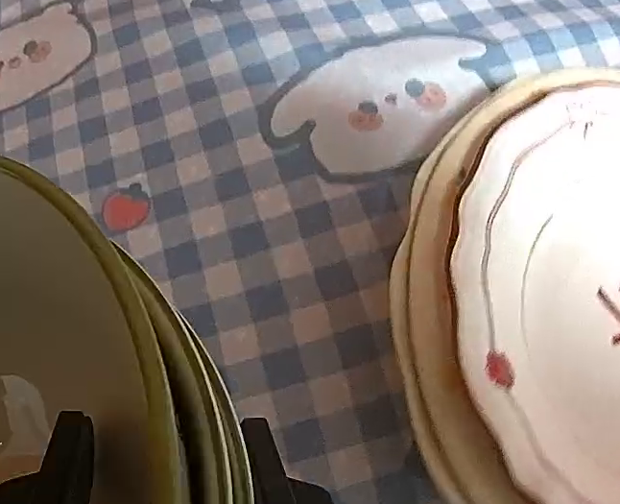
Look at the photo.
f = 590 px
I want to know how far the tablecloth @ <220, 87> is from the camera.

28.5 centimetres

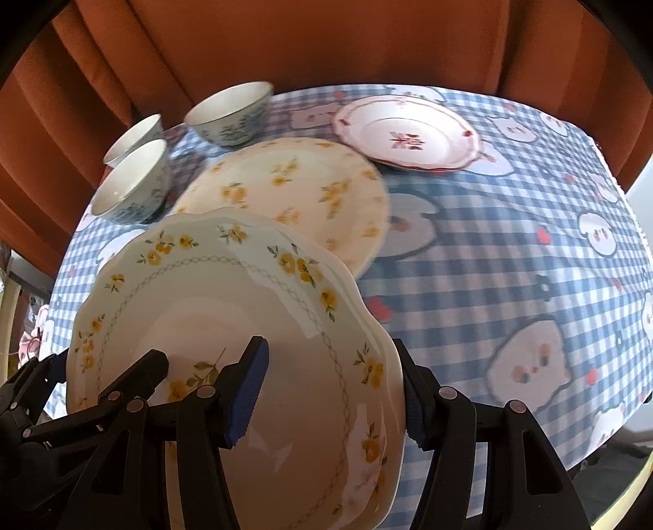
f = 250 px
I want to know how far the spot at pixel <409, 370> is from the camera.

8.5 centimetres

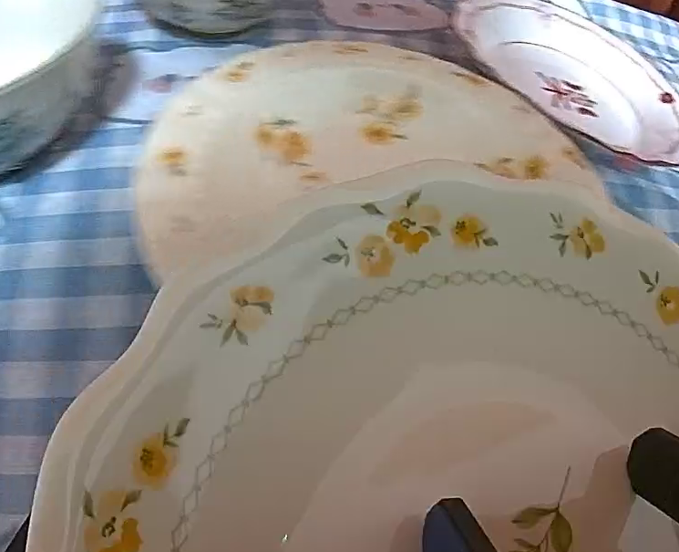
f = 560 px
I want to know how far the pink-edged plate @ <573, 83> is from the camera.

35.2 centimetres

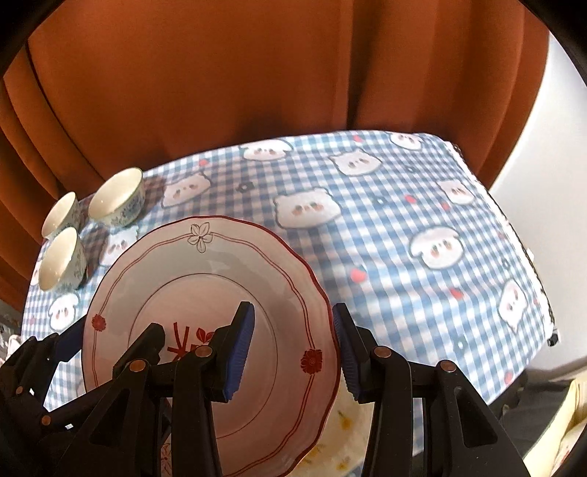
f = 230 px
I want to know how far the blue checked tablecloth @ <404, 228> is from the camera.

32.2 centimetres

